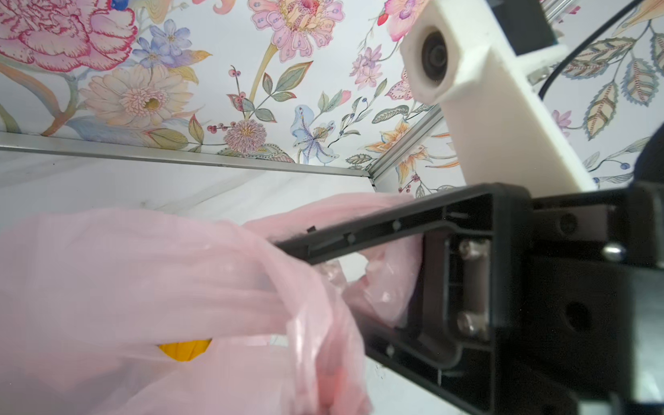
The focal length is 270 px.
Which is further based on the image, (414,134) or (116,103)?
(414,134)

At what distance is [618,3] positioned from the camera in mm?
515

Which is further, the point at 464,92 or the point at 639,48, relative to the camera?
the point at 639,48

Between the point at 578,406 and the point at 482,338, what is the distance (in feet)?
0.079

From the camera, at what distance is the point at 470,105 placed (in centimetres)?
11.0

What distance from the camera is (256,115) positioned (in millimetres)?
545

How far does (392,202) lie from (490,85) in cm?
5.7

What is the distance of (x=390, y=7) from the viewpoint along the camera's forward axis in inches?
18.09

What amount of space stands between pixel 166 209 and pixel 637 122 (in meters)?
0.849

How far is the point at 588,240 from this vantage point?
7.3 centimetres

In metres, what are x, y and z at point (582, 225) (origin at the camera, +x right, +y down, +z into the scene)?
(0.069, 0.005, 0.075)

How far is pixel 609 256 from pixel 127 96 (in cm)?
53.3

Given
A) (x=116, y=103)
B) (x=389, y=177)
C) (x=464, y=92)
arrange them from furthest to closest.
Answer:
(x=389, y=177) > (x=116, y=103) > (x=464, y=92)

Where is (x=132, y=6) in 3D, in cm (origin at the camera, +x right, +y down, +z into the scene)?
(-24.3, -22.9, 32.2)

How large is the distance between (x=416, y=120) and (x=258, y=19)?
1.702 ft

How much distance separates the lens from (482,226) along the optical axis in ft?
0.290

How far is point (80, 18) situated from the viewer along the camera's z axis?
310 millimetres

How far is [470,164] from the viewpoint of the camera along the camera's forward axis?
0.394ft

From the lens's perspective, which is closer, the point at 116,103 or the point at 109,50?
the point at 109,50

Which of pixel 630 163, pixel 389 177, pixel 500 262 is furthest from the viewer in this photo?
pixel 389 177

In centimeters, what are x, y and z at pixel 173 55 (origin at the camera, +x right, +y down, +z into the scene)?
(-23.0, -20.6, 38.7)

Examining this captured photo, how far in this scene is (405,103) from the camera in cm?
69.7

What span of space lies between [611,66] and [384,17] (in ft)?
1.514
